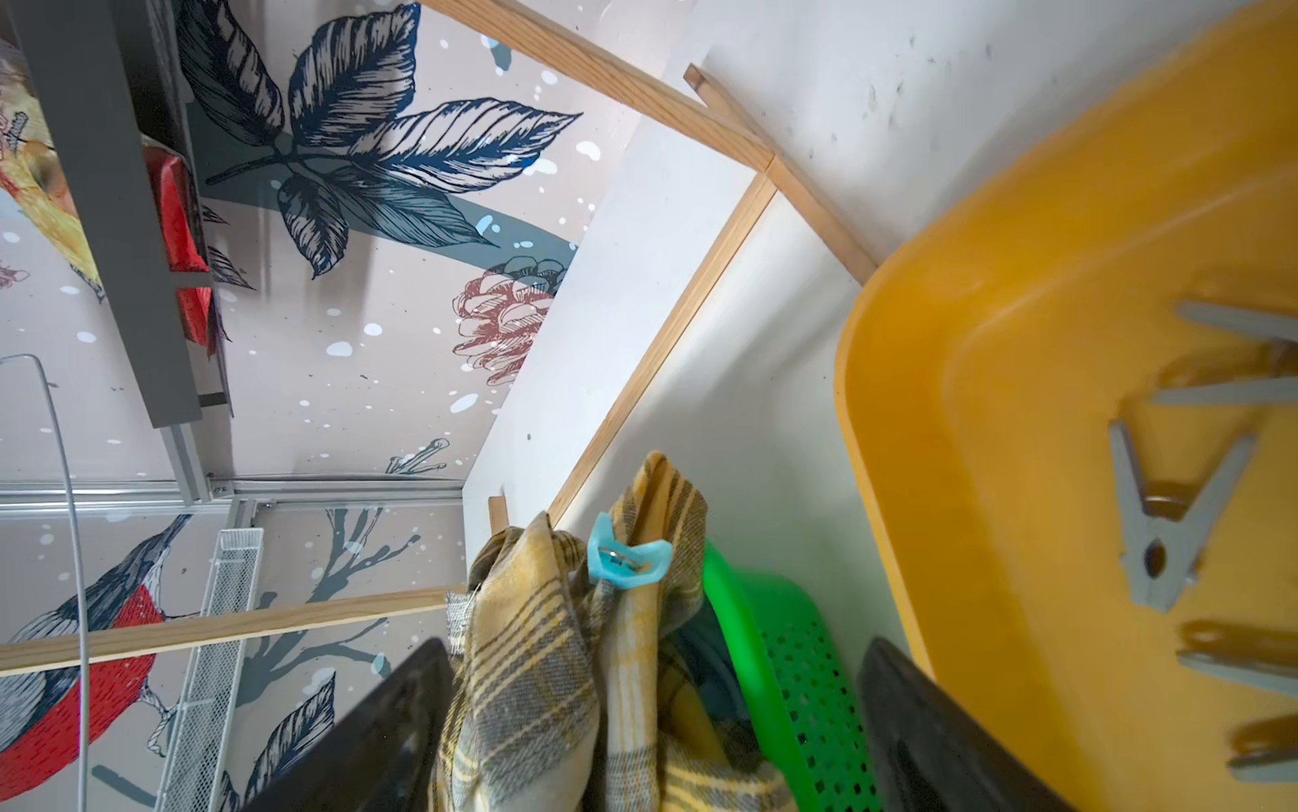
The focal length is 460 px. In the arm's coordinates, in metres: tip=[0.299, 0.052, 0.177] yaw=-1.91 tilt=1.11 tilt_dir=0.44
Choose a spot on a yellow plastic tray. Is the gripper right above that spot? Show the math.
Yellow plastic tray: at (983, 492)
Going straight down, the gripper lands at: (906, 608)
Gap right in the image: about 0.007 m
Gap up in the image: about 0.037 m
Image right, in the arm's axes = (cos(yaw), sin(yaw)) = (cos(-1.91), sin(-1.91)) = (-0.333, -0.943)
Image up, in the arm's axes = (-sin(yaw), cos(yaw)) = (0.943, -0.333)
Move = gap right * image right + gap up * image up = 0.007 * (-0.333, -0.943) + 0.037 * (0.943, -0.333) = (0.033, -0.019) m
Target = tip + move = (0.299, 0.052) + (0.033, -0.019) = (0.332, 0.033) m
Distance to move = sqrt(0.033^2 + (-0.019)^2) = 0.038 m
Lined up (within 0.02 m)? 0.038 >= 0.02, so no
